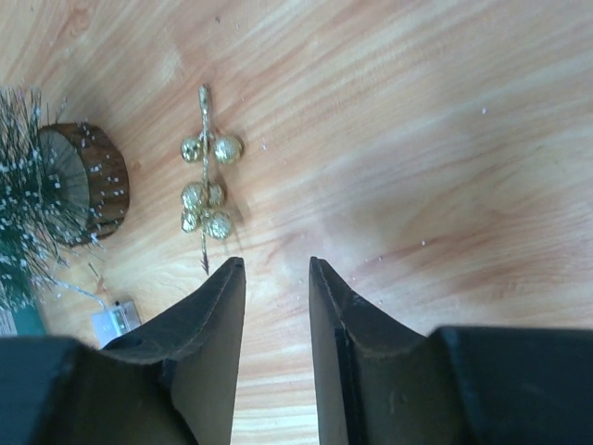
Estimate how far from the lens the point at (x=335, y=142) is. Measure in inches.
about 6.4in

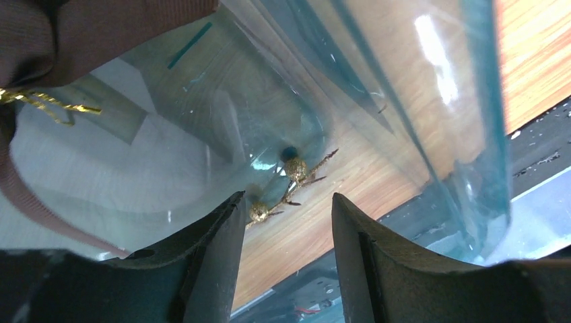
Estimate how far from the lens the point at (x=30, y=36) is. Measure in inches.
about 3.0in

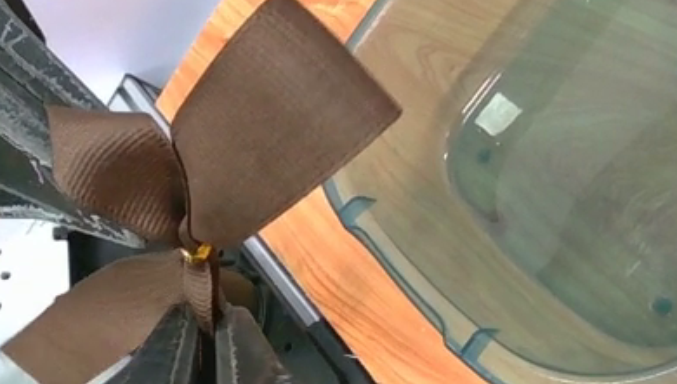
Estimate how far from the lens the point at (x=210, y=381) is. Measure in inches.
about 4.7in

